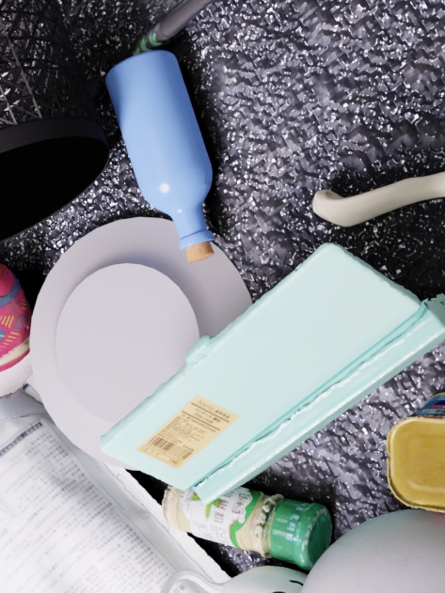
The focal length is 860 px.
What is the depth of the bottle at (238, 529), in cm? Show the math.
Opposite edges: (164, 491), (330, 542)
Real span ≈ 11.3 cm
Span in pixels = √((330 - 164)² + (542 - 491)²) = 174 px
Depth = focal length × real span / span in pixels = 860 × 11.3 / 174 = 55.9 cm
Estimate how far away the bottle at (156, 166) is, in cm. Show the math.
Opposite edges: (136, 54), (201, 259)
Real span ≈ 13.7 cm
Span in pixels = √((201 - 136)² + (259 - 54)²) = 215 px
Depth = focal length × real span / span in pixels = 860 × 13.7 / 215 = 54.8 cm
